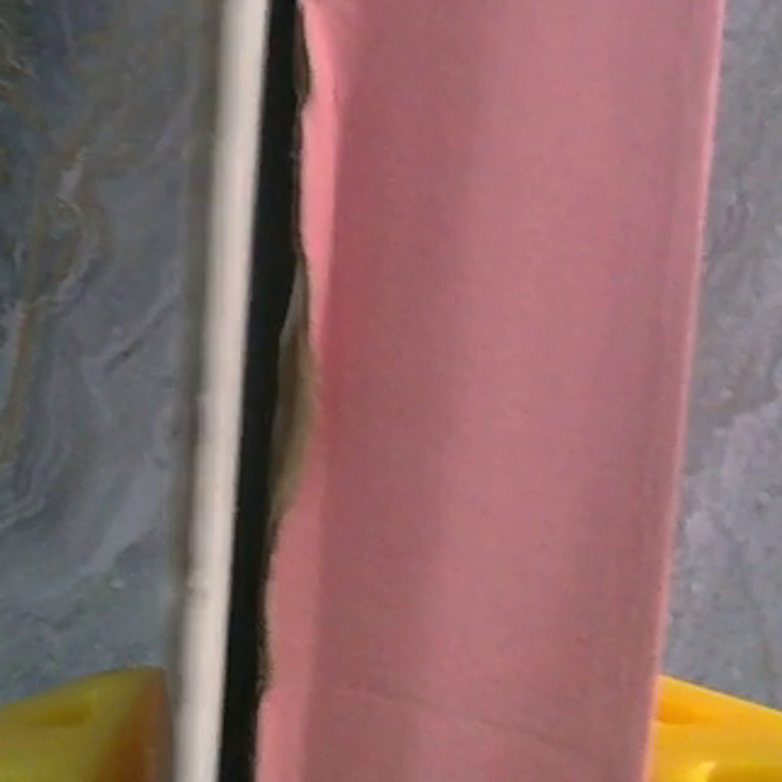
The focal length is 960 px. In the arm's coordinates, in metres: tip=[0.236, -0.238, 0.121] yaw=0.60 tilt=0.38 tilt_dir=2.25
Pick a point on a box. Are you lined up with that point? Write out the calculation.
Box: at (499, 387)
Going straight down, the gripper lands at: (362, 719)
Gap right in the picture: about 0.011 m
Gap up in the picture: about 0.035 m
Picture right, in the arm's axes = (cos(yaw), sin(yaw)) = (cos(0.60), sin(0.60)) = (0.825, 0.565)
Picture up, in the arm's axes = (-sin(yaw), cos(yaw)) = (-0.565, 0.825)
Move = gap right * picture right + gap up * picture up = 0.011 * (0.825, 0.565) + 0.035 * (-0.565, 0.825) = (-0.011, 0.035) m
Target = tip + move = (0.236, -0.238) + (-0.011, 0.035) = (0.225, -0.203) m
Distance to move = sqrt((-0.011)^2 + 0.035^2) = 0.037 m
Lined up (within 0.02 m)? 0.037 >= 0.02, so no
